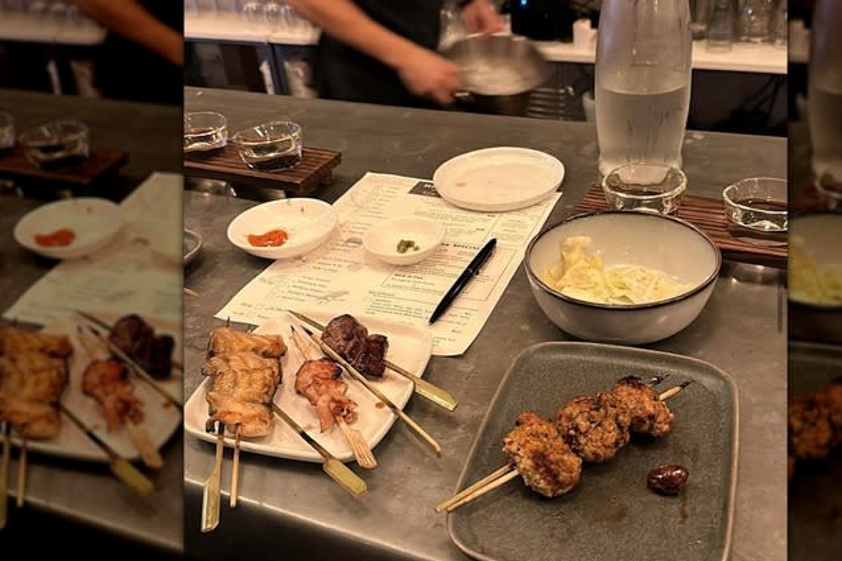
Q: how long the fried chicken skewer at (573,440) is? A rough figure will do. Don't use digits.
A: one hundred seventy-one millimetres
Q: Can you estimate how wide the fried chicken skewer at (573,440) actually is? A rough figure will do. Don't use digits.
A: forty-three millimetres
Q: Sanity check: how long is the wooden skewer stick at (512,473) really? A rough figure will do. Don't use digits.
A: one hundred sixty-eight millimetres
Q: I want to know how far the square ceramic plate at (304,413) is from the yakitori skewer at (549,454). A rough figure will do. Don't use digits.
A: one hundred seventy-nine millimetres
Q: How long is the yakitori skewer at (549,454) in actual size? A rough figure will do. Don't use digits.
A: one hundred sixty-six millimetres
